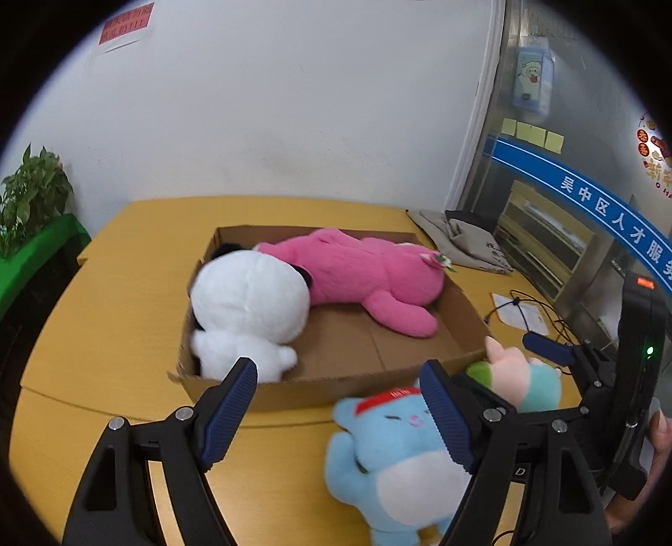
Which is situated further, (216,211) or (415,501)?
(216,211)

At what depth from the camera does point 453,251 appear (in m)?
0.71

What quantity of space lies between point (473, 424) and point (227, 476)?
27.9cm

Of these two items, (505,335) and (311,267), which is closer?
(311,267)

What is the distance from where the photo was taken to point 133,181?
65.0 centimetres

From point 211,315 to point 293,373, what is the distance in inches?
5.37

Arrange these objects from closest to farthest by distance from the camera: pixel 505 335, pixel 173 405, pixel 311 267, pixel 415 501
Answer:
pixel 415 501 → pixel 173 405 → pixel 311 267 → pixel 505 335

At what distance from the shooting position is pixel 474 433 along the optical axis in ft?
0.21

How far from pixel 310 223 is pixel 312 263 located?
1.156 feet

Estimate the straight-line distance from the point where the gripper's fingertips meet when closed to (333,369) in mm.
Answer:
240

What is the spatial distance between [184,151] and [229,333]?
746 millimetres

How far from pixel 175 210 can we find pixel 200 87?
41.4cm

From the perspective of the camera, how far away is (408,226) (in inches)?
33.56

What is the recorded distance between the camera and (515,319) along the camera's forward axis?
54.3cm

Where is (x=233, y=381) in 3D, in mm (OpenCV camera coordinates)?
(-41, 36, 92)

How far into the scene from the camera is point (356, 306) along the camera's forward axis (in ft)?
1.53

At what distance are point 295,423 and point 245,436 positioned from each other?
64 mm

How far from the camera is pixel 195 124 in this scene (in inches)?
24.14

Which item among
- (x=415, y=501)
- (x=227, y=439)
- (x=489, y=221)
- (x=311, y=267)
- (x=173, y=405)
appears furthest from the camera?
(x=489, y=221)

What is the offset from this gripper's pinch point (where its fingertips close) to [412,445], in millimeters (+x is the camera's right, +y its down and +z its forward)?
(70, 112, 75)

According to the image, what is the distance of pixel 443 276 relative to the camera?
0.46 meters

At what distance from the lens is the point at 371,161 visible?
0.85 metres

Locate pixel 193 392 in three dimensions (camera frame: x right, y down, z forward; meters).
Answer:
(-0.155, 0.110, 0.231)

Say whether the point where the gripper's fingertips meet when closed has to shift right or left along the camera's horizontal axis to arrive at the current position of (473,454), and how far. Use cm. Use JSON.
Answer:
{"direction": "right", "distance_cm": 4.2}

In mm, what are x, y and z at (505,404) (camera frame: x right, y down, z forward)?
(95, 65, 114)

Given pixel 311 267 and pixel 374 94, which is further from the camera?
pixel 374 94

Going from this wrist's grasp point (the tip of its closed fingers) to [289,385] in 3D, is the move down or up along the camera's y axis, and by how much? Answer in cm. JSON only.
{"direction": "down", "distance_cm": 6.4}
